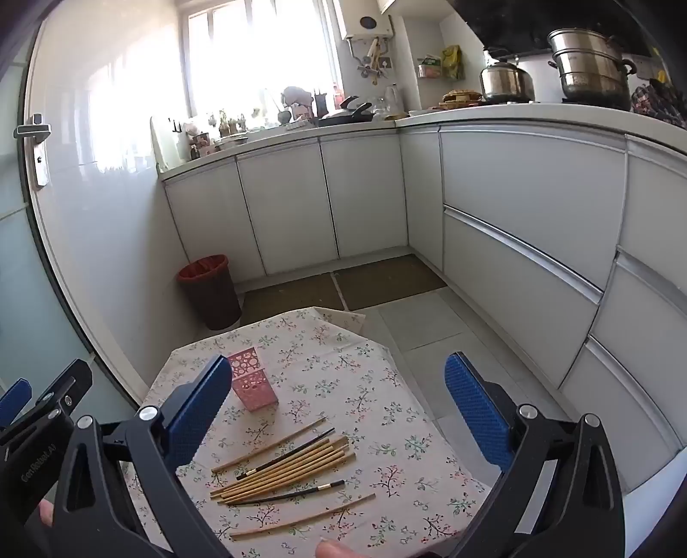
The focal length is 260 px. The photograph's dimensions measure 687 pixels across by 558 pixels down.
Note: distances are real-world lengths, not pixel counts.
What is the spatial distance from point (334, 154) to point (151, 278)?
3.226ft

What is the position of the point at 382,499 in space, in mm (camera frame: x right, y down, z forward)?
(64, 315, 288)

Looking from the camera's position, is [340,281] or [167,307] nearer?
[167,307]

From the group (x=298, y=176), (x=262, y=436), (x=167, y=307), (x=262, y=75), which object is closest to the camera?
(x=262, y=436)

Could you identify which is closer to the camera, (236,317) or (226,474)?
(226,474)

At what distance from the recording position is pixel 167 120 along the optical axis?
104.6 centimetres

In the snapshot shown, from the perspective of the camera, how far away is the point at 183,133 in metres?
1.29

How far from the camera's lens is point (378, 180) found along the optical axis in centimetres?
125.9

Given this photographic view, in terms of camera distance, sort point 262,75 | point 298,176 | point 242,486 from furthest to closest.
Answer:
point 262,75
point 298,176
point 242,486

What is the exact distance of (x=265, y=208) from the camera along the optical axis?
1219mm

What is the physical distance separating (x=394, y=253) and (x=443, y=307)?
519mm

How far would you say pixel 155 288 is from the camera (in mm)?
883

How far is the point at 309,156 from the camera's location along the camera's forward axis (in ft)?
3.75

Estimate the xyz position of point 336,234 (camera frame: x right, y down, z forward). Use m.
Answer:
(-0.010, -0.260, 1.363)

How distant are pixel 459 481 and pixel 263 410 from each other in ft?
1.25

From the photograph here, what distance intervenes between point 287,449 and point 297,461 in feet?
0.11

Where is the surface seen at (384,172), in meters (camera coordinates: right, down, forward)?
(0.231, -0.563, 1.242)

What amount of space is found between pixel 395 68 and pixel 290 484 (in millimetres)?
2140

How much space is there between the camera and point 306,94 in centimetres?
127.3

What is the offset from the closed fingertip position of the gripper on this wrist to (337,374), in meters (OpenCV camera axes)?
(-0.003, 0.152, 0.400)

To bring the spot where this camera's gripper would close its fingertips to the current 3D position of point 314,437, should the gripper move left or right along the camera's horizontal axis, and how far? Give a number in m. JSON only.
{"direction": "left", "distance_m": 0.044}

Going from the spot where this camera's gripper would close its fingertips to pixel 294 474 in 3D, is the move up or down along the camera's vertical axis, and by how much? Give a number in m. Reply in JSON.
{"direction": "down", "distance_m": 0.269}

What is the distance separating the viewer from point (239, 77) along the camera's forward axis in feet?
4.39

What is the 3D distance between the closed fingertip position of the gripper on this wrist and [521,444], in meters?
0.09

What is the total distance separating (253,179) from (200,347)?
2.723ft

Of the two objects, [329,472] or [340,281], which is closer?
[329,472]

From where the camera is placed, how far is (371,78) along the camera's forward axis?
141.0cm
